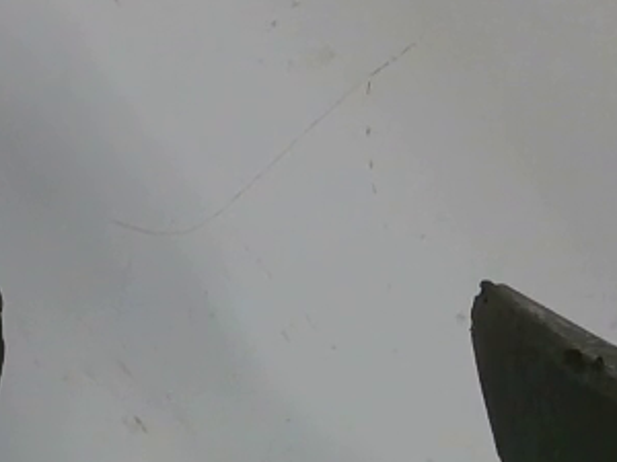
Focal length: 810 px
Which sits closer to the camera, the spot at (x=17, y=426) or the spot at (x=576, y=23), in this frame? The spot at (x=576, y=23), I think.
How far apart are the spot at (x=576, y=23) and the spot at (x=465, y=382) in real space, point to point? Approximately 17.0 cm.
Say the depth of the spot at (x=344, y=161). It's 37.4 cm away.
I want to know how far the spot at (x=517, y=157) is from the spot at (x=344, y=161). Close to 7.7 cm.
Please tell me the depth of the spot at (x=377, y=335) as seen from the camera. Depth: 38.8 cm.
